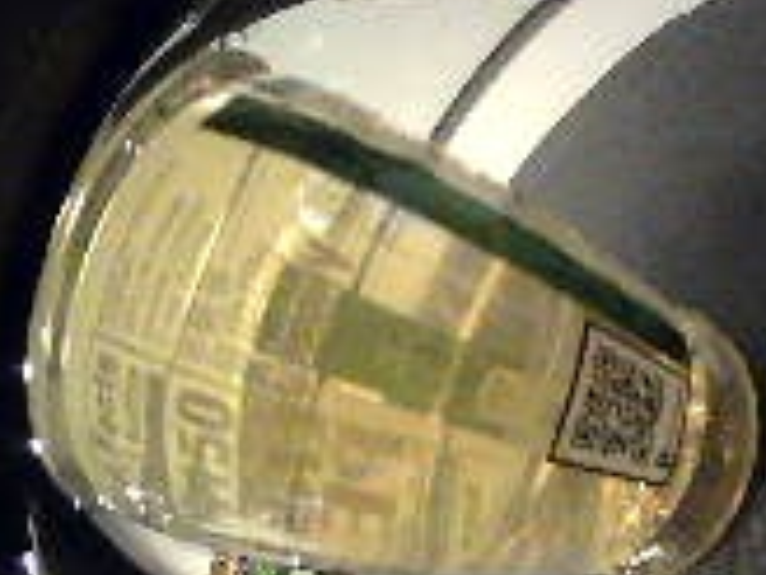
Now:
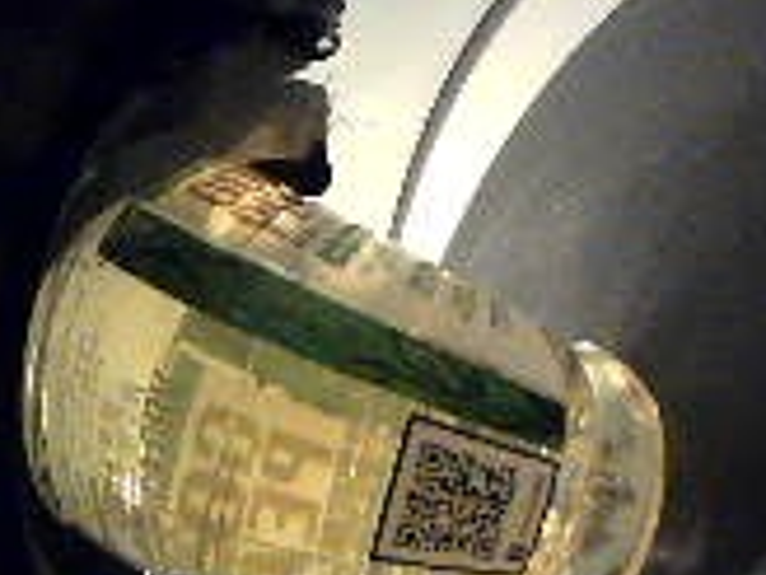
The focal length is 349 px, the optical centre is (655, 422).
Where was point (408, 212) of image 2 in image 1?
hidden
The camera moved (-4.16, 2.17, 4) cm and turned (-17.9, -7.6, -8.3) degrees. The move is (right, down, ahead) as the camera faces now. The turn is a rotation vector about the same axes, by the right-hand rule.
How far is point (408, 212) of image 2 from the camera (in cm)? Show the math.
In image 1: hidden, so can't triangulate
Estimated depth ≈ 61.2 cm
